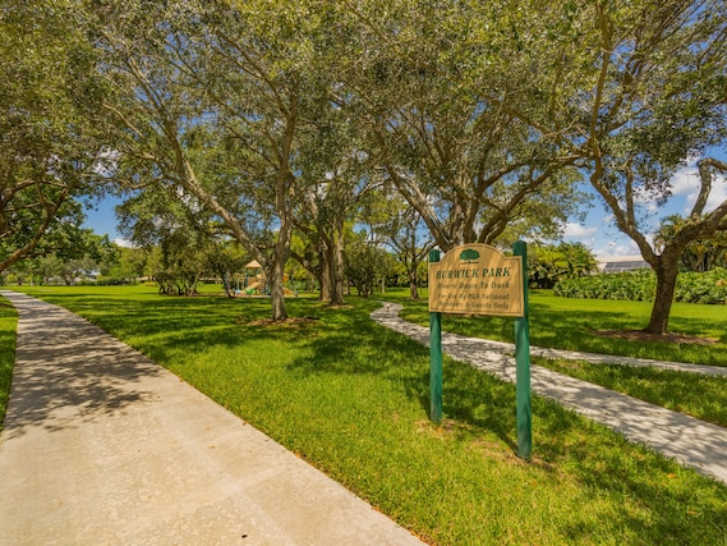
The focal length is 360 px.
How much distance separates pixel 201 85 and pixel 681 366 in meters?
13.5

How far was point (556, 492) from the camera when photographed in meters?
3.04

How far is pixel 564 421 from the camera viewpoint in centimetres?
444

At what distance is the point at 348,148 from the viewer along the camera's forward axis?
11759mm

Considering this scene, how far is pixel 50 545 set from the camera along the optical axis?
242 centimetres

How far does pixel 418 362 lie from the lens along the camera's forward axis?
722 cm

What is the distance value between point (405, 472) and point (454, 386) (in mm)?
2667

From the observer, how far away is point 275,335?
10441 millimetres

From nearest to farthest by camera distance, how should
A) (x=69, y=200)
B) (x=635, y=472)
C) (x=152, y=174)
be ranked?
(x=635, y=472)
(x=152, y=174)
(x=69, y=200)

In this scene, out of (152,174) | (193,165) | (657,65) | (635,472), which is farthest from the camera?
(193,165)

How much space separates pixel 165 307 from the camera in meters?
21.0

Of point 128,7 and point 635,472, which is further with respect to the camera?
point 128,7

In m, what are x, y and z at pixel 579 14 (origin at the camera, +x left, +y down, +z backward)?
(-3.16, -3.79, -5.36)

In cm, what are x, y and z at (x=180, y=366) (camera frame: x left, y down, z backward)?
(356, 181, -696)

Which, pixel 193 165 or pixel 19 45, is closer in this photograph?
pixel 19 45

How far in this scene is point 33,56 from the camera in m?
7.76

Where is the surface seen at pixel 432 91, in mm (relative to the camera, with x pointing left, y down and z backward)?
(-1669, -4421, -8843)

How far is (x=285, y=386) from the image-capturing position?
5.69 metres

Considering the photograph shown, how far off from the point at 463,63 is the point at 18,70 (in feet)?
32.0

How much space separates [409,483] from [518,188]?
14.5m

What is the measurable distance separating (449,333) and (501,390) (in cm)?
586

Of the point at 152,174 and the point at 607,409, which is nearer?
the point at 607,409

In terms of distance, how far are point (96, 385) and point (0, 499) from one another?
3.27m
